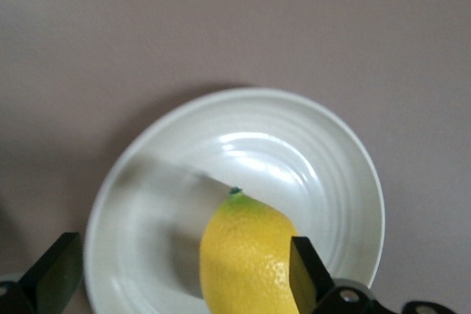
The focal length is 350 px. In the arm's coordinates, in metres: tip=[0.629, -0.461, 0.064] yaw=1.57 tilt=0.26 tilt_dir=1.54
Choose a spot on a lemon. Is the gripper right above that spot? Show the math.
Lemon: pixel (245, 245)
Spot straight below the gripper: (169, 211)
Gap right in the image: about 0.032 m
Gap up in the image: about -0.004 m
Image right, in the arm's axes = (cos(yaw), sin(yaw)) = (cos(1.57), sin(1.57)) = (0.001, 1.000)
Image up, in the arm's axes = (-sin(yaw), cos(yaw)) = (-1.000, 0.001)
Move = gap right * image right + gap up * image up = 0.032 * (0.001, 1.000) + (-0.004) * (-1.000, 0.001) = (0.004, 0.032) m
New position = tip + move = (0.629, -0.461) + (0.004, 0.032) = (0.633, -0.429) m
Length of the move = sqrt(0.004^2 + 0.032^2) = 0.032 m
Lined up (within 0.02 m)? 0.032 >= 0.02, so no
